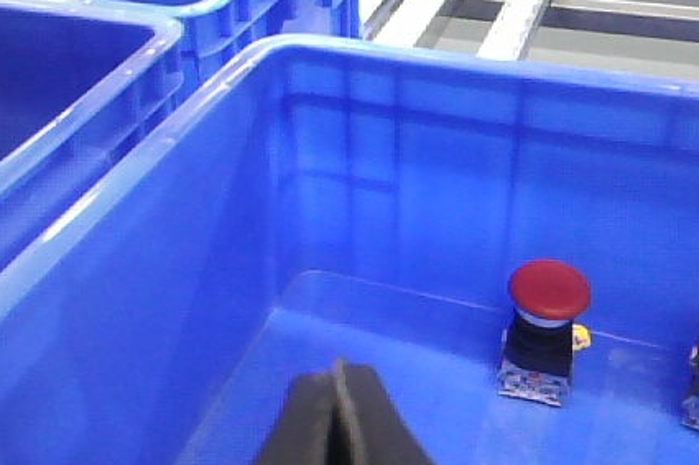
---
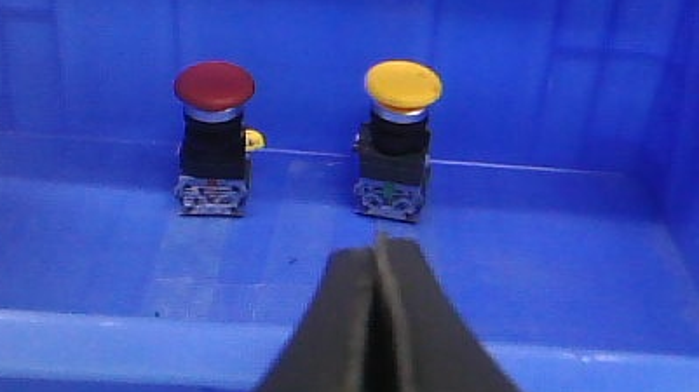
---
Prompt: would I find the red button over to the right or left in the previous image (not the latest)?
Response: right

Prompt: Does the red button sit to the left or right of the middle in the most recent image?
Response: left

